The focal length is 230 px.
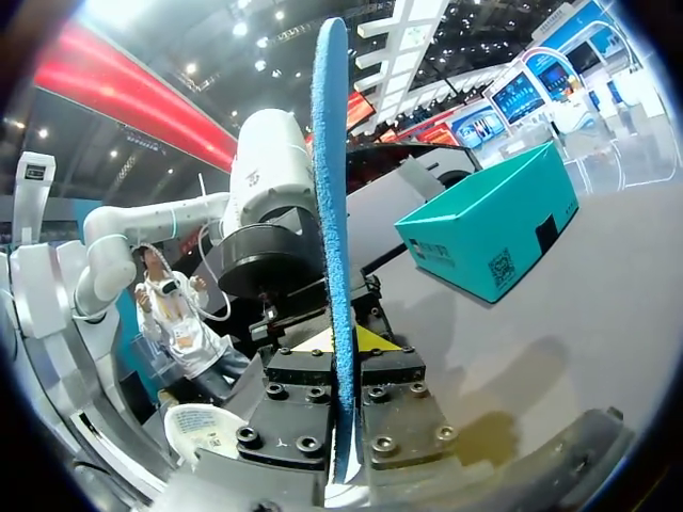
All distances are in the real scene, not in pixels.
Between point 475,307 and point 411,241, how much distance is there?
0.890 ft

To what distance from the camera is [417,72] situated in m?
5.493

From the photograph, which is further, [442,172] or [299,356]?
[442,172]

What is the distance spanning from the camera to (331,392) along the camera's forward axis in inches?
2.68

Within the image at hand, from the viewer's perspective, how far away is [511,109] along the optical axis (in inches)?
169.65

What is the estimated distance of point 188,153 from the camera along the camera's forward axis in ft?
14.440

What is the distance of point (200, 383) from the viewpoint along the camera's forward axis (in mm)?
1002

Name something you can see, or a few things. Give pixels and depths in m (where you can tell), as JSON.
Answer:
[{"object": "insole", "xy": [332, 160]}, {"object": "teal shoebox", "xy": [491, 228], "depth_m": 0.257}]

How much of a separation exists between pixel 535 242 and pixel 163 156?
665.7 centimetres

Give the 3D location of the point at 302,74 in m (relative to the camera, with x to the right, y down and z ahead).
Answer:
(-1.152, -4.497, 4.595)

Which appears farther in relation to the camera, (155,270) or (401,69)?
(401,69)

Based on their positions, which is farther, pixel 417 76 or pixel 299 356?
pixel 417 76

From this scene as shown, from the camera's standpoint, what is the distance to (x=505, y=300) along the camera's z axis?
255 mm

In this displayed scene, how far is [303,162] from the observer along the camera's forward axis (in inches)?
9.19

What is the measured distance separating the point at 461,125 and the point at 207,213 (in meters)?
7.149

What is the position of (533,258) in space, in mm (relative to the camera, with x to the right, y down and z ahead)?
(287, 19, 261)

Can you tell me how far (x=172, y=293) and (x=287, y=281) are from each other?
148.9cm

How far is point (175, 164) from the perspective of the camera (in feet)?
14.932
